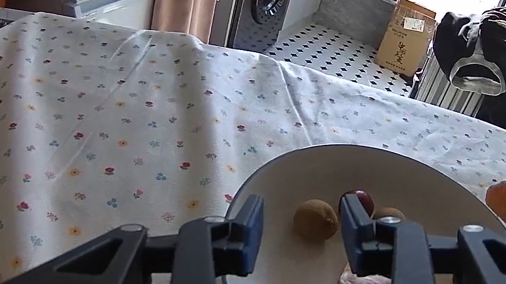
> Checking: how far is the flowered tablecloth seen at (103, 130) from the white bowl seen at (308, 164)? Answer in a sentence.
My estimate is 162 mm.
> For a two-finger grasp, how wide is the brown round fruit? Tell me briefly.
Best guess: 30 mm.
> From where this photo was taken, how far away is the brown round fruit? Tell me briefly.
Roughly 238 mm.
